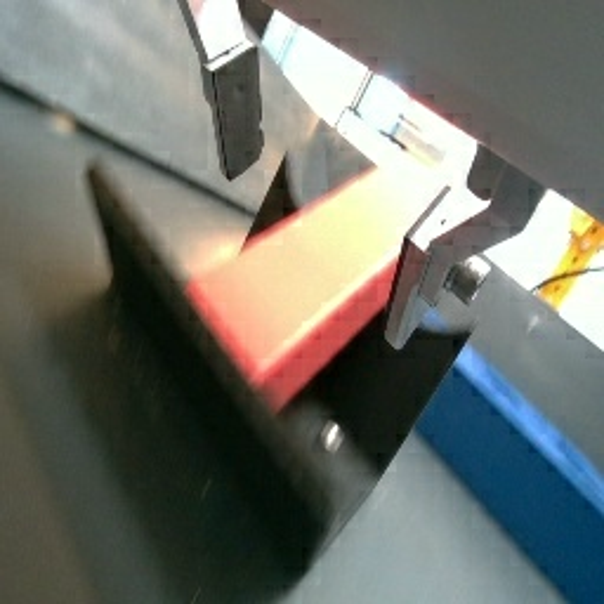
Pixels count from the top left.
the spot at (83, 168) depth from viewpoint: 22.7 cm.
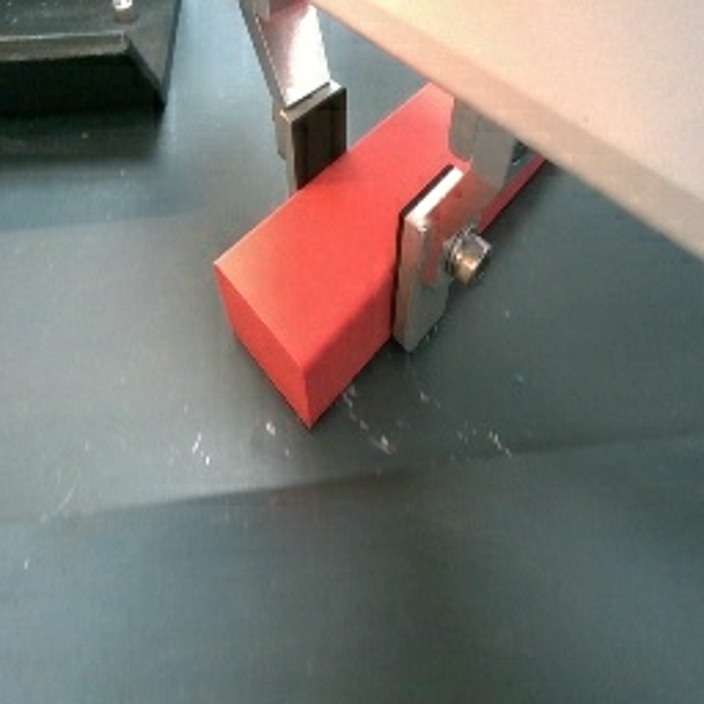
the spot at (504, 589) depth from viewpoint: 7.7 cm.
